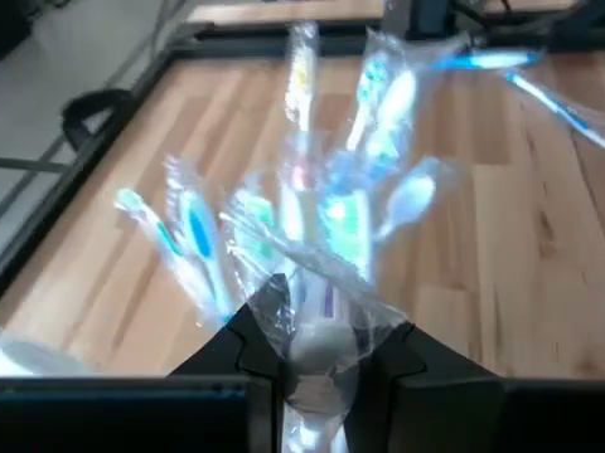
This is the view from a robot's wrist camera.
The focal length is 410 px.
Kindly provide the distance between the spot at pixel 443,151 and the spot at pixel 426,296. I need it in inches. 6.6 inches
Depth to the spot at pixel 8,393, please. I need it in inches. 1.3 inches
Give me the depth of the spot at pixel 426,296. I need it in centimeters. 32.1 centimeters
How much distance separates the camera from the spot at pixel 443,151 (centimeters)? 41.9 centimeters
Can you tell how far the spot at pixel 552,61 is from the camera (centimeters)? 49.1 centimeters
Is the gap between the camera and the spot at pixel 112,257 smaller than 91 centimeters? yep
